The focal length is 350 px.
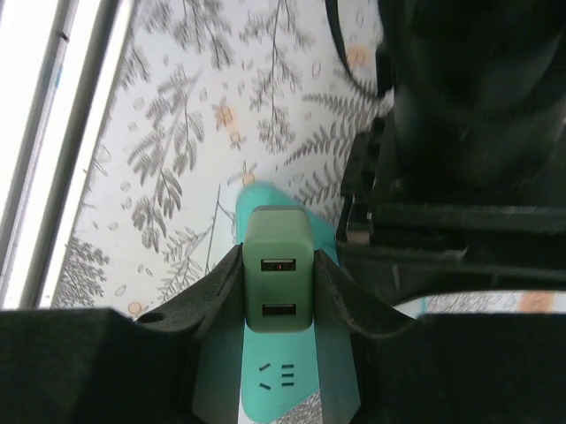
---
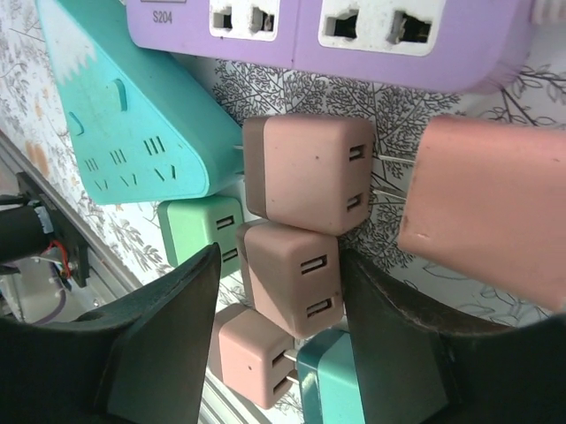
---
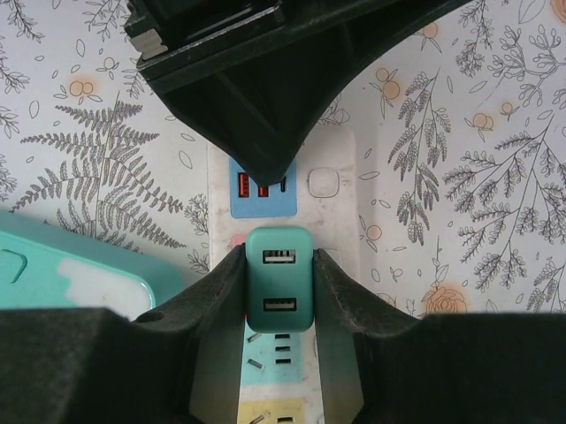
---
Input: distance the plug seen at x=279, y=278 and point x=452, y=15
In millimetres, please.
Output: 208 millimetres
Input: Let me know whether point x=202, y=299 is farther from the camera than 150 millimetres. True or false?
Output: false
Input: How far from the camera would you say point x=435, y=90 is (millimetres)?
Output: 219 millimetres
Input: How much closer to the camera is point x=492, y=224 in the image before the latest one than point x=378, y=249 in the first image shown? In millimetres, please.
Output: 52 millimetres
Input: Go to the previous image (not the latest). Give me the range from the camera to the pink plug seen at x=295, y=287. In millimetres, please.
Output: 131 millimetres
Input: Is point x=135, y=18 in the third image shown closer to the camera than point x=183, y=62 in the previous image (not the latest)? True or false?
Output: true
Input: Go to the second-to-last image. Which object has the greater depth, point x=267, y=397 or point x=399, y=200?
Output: point x=267, y=397
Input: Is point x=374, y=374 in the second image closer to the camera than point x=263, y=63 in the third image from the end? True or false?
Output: true
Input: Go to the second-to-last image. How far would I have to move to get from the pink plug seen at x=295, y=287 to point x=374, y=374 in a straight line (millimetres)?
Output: 45 millimetres
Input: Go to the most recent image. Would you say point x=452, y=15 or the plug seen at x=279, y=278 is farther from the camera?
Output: point x=452, y=15
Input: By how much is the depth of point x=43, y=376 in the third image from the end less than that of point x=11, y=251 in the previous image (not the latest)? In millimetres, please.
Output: 363 millimetres
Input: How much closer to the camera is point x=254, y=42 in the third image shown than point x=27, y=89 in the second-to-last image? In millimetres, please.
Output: 278 millimetres
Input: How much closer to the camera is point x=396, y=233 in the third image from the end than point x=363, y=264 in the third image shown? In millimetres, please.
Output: 74 millimetres
